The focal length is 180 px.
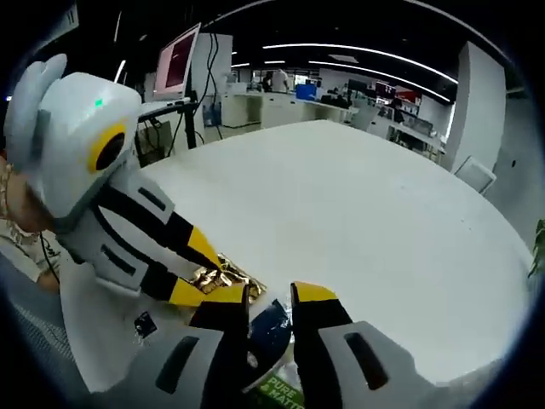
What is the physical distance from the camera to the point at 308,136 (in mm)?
568

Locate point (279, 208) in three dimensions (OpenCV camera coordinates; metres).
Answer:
(0.014, 0.004, 0.252)

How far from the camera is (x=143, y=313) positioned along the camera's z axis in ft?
0.37

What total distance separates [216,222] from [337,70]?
6.31m

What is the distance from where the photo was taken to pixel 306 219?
23.6 centimetres

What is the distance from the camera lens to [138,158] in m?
1.28

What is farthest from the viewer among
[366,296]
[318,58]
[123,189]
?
[318,58]

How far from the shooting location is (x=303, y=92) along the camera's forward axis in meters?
2.26

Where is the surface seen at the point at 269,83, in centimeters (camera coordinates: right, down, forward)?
(-0.4, -321.9, 400.5)

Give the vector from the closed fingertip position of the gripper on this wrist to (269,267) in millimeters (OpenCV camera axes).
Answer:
(-11, 7, 47)

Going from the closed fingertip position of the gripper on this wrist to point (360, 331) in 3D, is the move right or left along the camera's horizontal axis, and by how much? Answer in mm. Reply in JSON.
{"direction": "right", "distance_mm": 23}

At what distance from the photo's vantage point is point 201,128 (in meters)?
1.82

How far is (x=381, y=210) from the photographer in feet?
0.84

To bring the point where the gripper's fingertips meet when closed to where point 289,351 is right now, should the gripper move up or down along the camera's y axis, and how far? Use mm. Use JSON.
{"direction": "down", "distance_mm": 56}

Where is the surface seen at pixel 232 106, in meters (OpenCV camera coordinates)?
(-0.741, -1.958, 3.123)

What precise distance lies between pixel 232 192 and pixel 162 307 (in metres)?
0.20

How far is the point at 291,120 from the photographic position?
93.61 inches

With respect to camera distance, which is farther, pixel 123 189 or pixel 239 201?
pixel 239 201

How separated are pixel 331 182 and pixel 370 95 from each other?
5.47 m

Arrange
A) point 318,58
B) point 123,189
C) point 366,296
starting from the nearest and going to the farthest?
1. point 123,189
2. point 366,296
3. point 318,58

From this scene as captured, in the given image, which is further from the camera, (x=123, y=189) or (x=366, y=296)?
(x=366, y=296)

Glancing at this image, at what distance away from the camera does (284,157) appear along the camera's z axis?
0.40 metres

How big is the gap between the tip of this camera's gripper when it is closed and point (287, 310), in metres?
0.03

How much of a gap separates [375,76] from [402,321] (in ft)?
21.00

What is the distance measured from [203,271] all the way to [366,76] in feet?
21.07

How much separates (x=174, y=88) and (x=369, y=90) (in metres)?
5.47

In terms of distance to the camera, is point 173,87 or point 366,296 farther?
point 173,87
